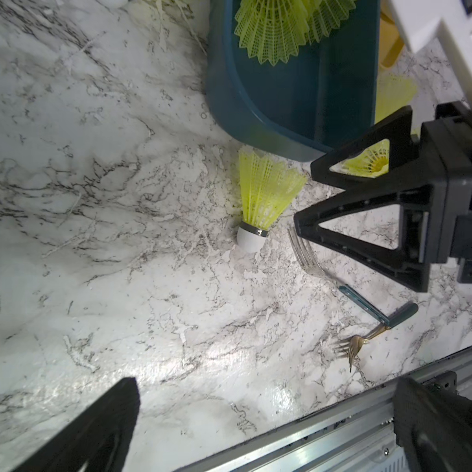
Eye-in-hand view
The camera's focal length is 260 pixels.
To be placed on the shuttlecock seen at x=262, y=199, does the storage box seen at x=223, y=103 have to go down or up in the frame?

Down

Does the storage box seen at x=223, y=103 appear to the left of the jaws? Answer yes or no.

Yes

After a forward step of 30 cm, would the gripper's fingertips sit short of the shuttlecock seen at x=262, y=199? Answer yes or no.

No

